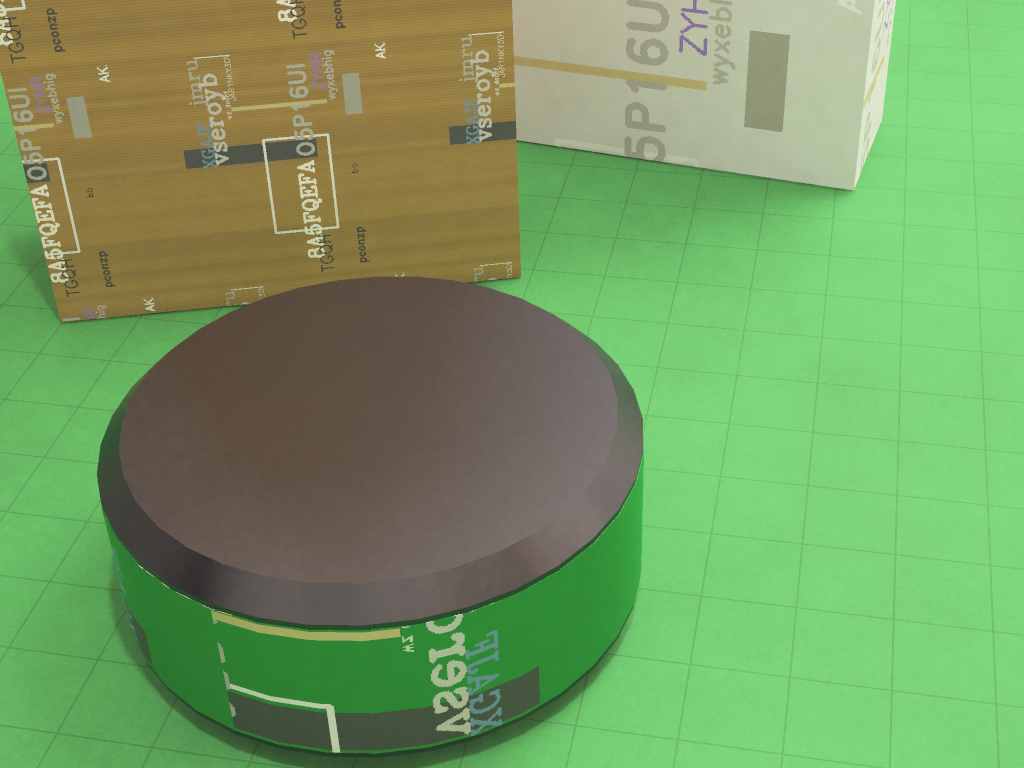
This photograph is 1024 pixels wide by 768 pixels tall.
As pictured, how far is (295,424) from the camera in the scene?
0.813 ft

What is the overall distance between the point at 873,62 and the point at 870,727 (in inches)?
6.73

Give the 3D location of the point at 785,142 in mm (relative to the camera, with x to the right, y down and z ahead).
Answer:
(62, -55, 366)

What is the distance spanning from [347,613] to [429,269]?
13.2 cm

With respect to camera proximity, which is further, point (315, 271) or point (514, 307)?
point (315, 271)

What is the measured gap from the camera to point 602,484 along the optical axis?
23.6 centimetres

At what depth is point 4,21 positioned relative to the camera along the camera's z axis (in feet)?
0.966

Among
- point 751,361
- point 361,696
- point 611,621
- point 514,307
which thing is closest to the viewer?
point 361,696

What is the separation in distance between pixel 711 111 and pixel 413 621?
18.6cm

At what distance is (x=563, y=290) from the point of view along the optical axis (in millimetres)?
339

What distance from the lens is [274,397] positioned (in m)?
0.253

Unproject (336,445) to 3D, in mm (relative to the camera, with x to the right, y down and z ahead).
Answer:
(-27, 9, 243)

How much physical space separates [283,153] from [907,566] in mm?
143

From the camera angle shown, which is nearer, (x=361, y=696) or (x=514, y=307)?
(x=361, y=696)

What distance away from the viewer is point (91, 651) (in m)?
0.259

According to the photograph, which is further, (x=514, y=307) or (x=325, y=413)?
(x=514, y=307)

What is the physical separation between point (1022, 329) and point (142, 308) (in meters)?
0.179

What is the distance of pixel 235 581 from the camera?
0.728 ft

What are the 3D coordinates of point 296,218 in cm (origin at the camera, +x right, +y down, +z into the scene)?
(-4.4, -3.4, 32.7)

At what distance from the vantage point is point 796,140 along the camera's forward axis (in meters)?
0.365

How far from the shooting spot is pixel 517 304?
0.272m

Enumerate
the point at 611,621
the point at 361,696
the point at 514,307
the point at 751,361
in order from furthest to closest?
the point at 751,361, the point at 514,307, the point at 611,621, the point at 361,696

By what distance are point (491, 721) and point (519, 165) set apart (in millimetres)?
179
